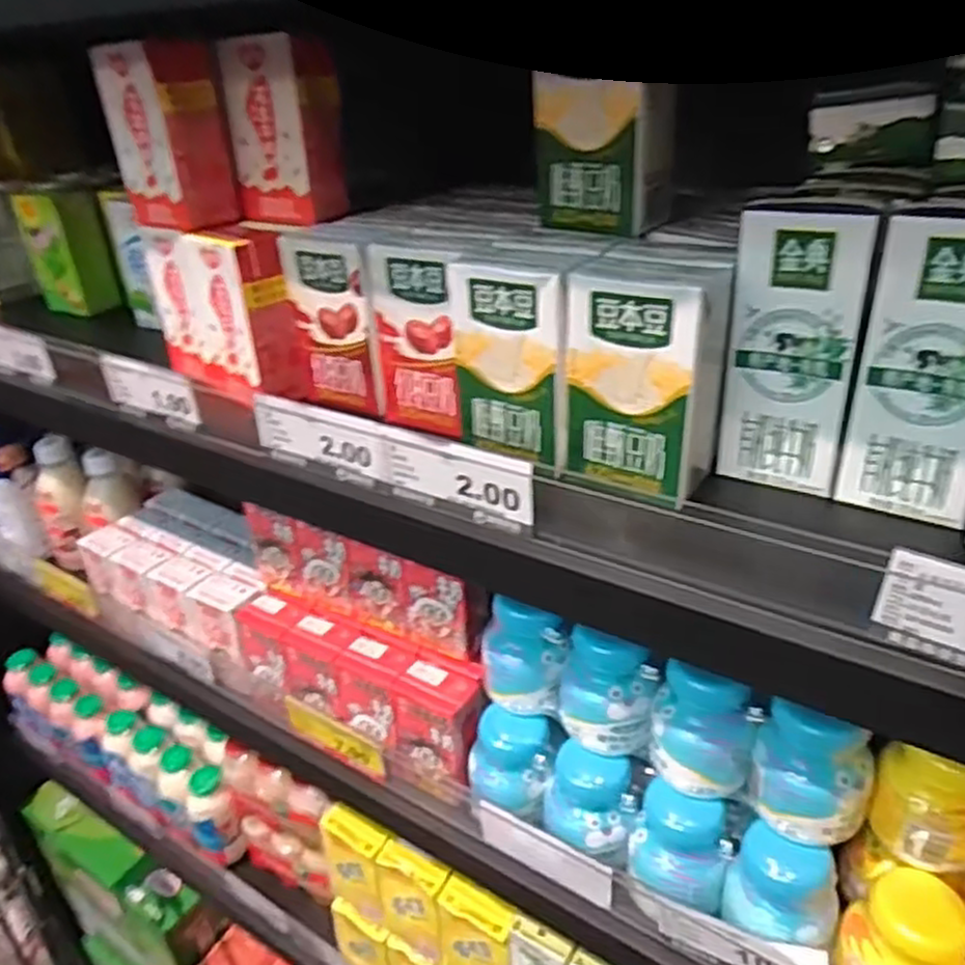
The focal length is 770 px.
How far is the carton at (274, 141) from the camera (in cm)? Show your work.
Endpoints: (272, 33), (302, 225)
Actual size ≈ 12.4 cm
Size in pixels = √((302 − 272)² + (225 − 33)²) = 194 px
Distance = focal length × actual size / size in pixels = 770 × 12.4 / 194 = 49.2 cm
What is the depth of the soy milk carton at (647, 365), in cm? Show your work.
Endpoints: (651, 261), (634, 498)
Actual size ≈ 11.4 cm
Size in pixels = √((651 − 634)² + (498 − 261)²) = 238 px
Distance = focal length × actual size / size in pixels = 770 × 11.4 / 238 = 36.9 cm
